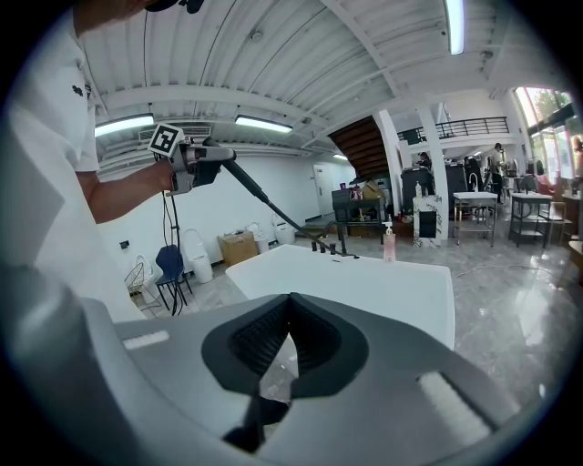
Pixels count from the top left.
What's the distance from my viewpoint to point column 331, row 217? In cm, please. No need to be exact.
approx. 484 cm

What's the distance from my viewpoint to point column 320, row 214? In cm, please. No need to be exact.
approx. 508 cm

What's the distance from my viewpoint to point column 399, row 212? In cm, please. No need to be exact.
approx. 247 cm

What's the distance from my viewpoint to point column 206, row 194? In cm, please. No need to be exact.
approx. 273 cm

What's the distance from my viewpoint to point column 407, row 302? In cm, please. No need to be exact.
approx. 44 cm

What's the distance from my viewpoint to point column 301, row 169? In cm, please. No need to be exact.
approx. 447 cm

